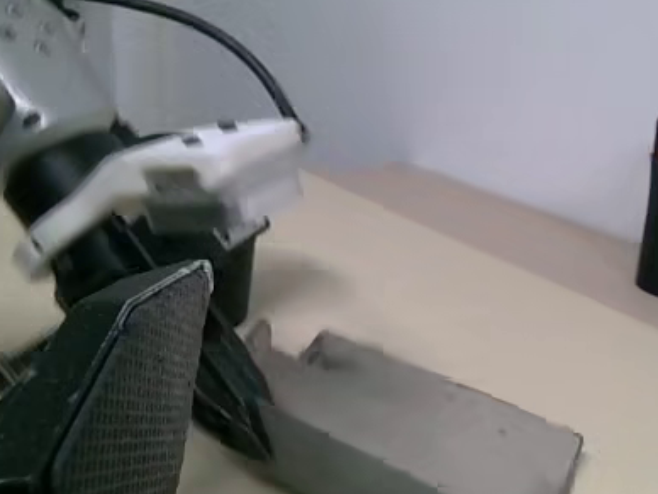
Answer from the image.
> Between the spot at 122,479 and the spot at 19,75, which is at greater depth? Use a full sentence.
From the camera's viewpoint, the farther of the spot at 122,479 and the spot at 19,75 is the spot at 19,75.
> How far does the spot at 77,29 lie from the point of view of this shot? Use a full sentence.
Looking through the camera, the spot at 77,29 is about 28.8 cm away.
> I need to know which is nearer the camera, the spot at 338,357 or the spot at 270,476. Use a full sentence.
Of the spot at 338,357 and the spot at 270,476, the shallower in depth is the spot at 270,476.
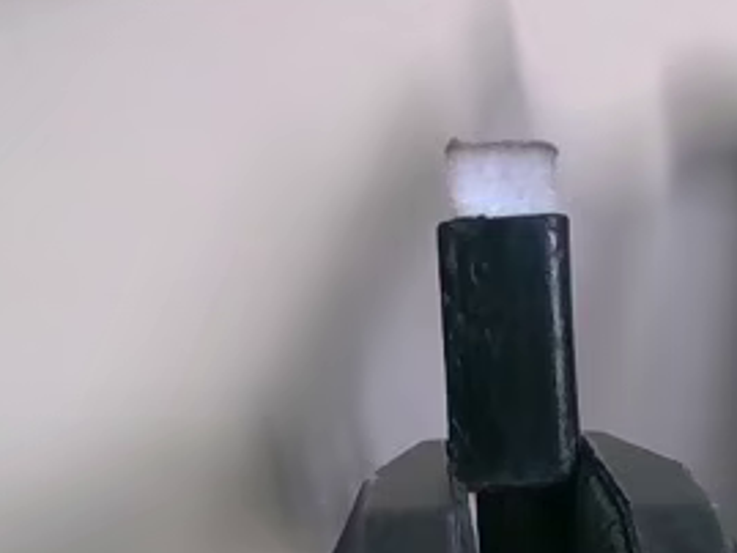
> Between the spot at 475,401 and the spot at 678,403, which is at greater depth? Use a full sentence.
From the camera's viewpoint, the farther of the spot at 475,401 and the spot at 678,403 is the spot at 678,403.
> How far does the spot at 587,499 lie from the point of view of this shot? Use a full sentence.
Looking through the camera, the spot at 587,499 is about 8.9 cm away.
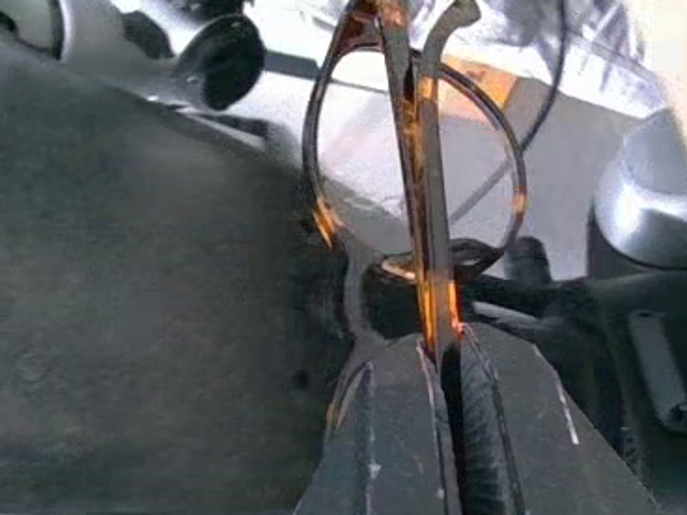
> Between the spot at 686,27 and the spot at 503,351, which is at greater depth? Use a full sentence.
From the camera's viewpoint, the farther of the spot at 686,27 and the spot at 503,351 is the spot at 686,27.
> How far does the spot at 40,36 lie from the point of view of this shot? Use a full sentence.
Looking through the camera, the spot at 40,36 is about 41.6 cm away.
